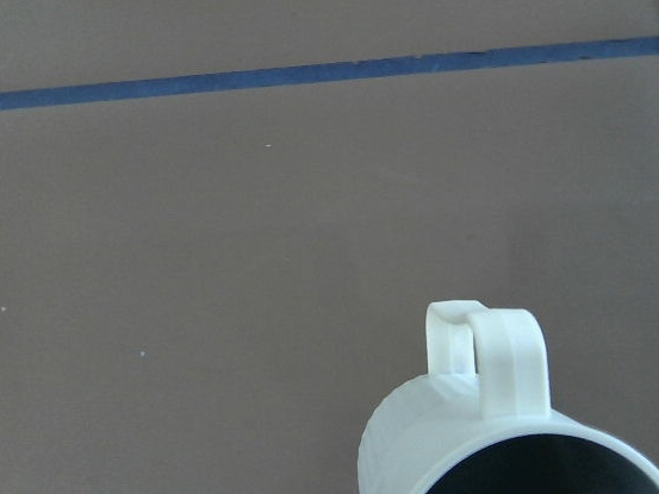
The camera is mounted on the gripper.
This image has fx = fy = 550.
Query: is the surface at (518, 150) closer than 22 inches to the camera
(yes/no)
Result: yes
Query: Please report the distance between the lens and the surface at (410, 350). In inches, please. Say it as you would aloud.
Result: eleven inches
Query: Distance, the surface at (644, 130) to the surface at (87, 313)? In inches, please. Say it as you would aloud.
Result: twelve inches
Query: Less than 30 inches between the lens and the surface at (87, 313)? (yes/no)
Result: yes
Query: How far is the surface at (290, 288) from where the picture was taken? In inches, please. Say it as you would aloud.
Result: eleven inches
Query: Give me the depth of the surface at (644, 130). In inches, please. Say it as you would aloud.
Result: eleven inches
